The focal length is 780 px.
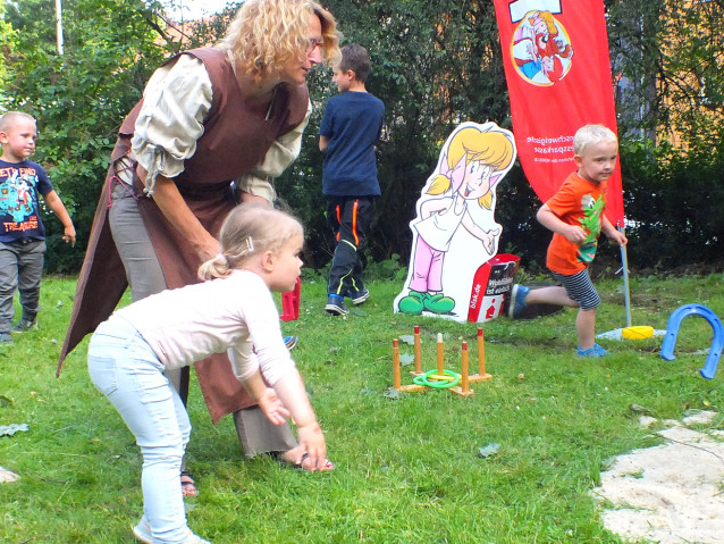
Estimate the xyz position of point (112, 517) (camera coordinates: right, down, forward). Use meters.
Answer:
(-0.96, 0.95, 3.03)

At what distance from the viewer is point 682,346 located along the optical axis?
5.43 metres

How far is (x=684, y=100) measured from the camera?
9380 mm

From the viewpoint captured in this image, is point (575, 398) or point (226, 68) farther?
point (575, 398)

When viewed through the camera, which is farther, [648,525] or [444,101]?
[444,101]

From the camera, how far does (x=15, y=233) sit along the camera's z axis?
20.9ft

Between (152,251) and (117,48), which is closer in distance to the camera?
(152,251)

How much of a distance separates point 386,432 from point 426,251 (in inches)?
136

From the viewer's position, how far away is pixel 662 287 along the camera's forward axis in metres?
8.14

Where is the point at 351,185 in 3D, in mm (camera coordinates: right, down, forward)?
(-98, -786, 7125)

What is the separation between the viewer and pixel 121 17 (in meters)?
10.0

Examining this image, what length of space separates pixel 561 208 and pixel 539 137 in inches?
63.5

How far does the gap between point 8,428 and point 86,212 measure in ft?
21.9

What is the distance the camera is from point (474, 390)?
14.8 feet

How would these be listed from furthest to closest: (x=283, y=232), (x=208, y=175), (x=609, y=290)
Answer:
(x=609, y=290), (x=208, y=175), (x=283, y=232)

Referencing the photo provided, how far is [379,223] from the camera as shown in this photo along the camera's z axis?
393 inches

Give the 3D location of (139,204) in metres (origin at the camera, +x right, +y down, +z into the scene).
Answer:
(-0.89, -0.27, 3.13)

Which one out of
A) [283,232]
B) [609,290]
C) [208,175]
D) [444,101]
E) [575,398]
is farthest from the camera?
[444,101]

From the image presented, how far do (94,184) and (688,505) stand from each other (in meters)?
8.96

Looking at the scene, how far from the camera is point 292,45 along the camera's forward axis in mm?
2771

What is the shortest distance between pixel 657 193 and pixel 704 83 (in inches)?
53.9

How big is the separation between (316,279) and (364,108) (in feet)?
9.45

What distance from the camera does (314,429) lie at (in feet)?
7.46
